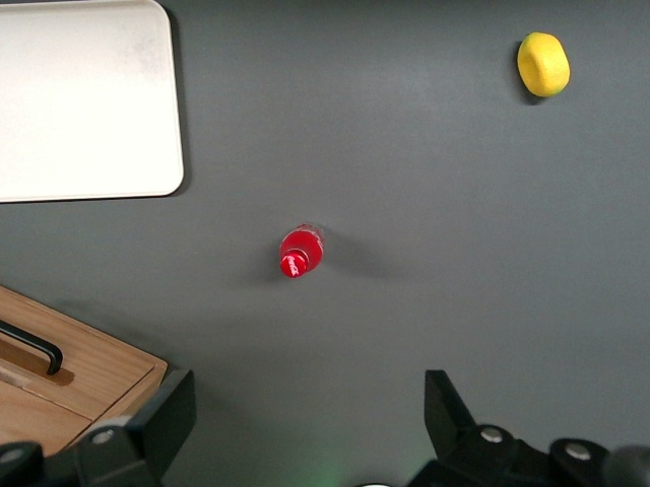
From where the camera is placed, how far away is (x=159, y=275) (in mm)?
605

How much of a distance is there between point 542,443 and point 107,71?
888 millimetres

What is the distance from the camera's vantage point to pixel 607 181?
1.876 ft

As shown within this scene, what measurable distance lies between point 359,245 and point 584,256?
34.3 centimetres

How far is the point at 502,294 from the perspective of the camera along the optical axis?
0.599 meters

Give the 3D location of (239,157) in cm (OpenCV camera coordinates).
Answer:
(-13.3, -12.7, 57.4)

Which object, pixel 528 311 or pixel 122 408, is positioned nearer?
pixel 122 408

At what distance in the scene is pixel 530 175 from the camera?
0.571 meters

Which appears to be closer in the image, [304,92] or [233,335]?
[304,92]

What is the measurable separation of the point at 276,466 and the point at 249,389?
14.5 centimetres

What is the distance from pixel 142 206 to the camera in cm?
58.8

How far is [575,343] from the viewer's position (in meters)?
0.610

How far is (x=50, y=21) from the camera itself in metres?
0.546

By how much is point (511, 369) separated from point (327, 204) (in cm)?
39.2

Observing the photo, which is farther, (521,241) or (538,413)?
(538,413)

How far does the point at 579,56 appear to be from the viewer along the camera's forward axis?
0.545 meters

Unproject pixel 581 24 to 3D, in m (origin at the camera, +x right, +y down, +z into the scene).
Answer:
(0.350, -0.306, 0.539)
